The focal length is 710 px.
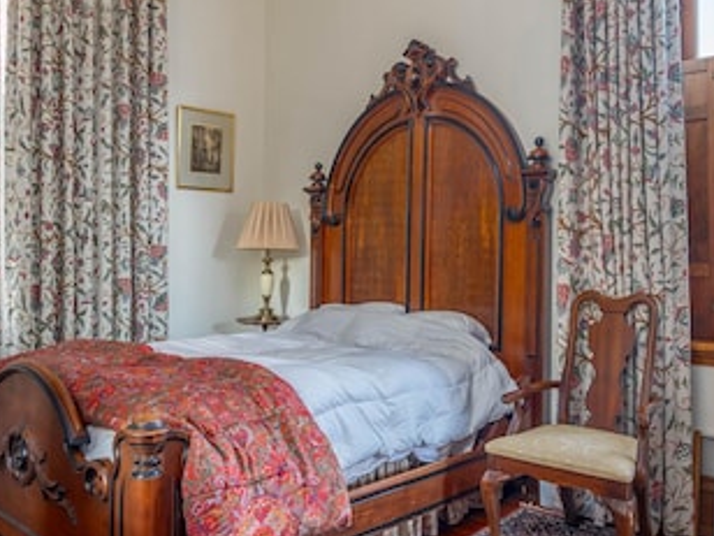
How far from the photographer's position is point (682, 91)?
2.95 m

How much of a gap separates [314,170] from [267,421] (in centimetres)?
258

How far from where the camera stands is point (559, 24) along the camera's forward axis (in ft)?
11.0

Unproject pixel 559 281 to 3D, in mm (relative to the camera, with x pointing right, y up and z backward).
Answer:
(959, -62, -3303)

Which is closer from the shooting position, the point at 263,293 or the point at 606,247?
the point at 606,247

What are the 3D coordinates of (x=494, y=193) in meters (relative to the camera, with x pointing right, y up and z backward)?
(0.71, 0.38, -3.57)

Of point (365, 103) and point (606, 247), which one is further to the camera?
point (365, 103)

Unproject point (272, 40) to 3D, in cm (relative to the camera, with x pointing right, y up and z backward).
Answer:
(-59, 160, -495)

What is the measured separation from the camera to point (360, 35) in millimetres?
4359

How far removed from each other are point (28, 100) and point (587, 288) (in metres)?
2.96

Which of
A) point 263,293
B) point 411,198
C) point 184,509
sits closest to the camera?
point 184,509

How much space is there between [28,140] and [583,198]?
2809 millimetres

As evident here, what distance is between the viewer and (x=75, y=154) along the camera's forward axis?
12.9 ft

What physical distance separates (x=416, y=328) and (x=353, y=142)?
1365 mm

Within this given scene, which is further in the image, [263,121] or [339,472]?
[263,121]

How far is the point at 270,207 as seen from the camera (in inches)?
181

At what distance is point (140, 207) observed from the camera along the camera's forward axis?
13.8 ft

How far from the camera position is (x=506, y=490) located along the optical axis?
3.44 m

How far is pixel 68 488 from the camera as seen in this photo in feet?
7.53

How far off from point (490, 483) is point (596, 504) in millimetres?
662

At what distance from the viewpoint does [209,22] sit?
4659mm

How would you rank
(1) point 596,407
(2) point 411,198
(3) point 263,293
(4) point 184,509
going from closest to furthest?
(4) point 184,509 → (1) point 596,407 → (2) point 411,198 → (3) point 263,293

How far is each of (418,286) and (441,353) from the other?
0.74 meters
